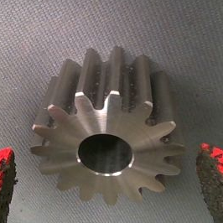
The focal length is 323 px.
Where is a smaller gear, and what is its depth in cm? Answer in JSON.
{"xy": [105, 131], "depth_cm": 8.1}
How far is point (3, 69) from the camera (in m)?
0.105
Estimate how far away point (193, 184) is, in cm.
12.2
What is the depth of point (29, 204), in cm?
14.0
